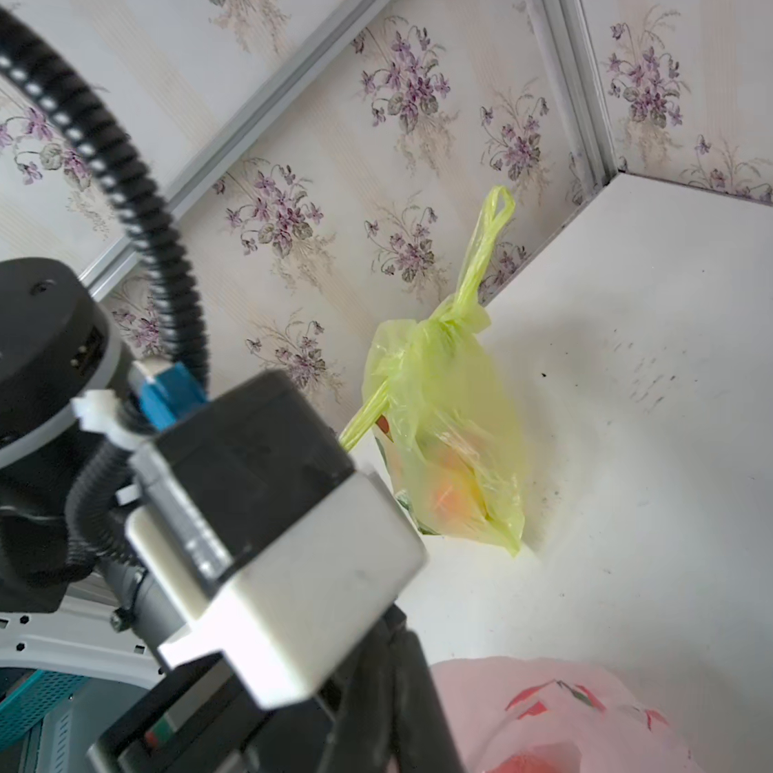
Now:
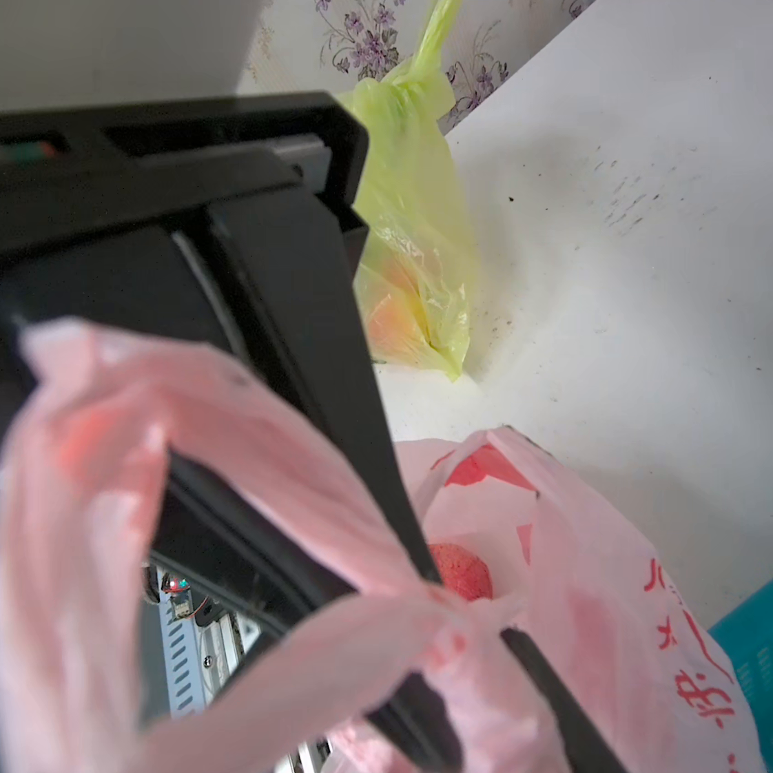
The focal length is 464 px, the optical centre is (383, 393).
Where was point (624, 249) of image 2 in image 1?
[651, 426]
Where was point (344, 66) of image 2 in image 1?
[390, 270]
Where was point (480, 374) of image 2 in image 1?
[537, 543]
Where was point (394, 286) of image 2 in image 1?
[452, 472]
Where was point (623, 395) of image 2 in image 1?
[670, 569]
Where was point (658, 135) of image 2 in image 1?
[666, 321]
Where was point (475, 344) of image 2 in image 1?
[529, 518]
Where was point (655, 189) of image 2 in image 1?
[671, 371]
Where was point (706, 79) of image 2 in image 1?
[700, 272]
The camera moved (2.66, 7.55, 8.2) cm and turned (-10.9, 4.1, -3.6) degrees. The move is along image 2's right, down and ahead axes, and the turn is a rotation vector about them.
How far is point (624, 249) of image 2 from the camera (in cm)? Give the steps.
In image 1: (651, 426)
Lens distortion: small, but non-square pixels can throw off triangulation
Depth by eye ≈ 41.5 cm
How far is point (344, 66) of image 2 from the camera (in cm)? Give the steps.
In image 1: (390, 270)
Lens distortion: small, but non-square pixels can throw off triangulation
Depth by eye ≈ 57.8 cm
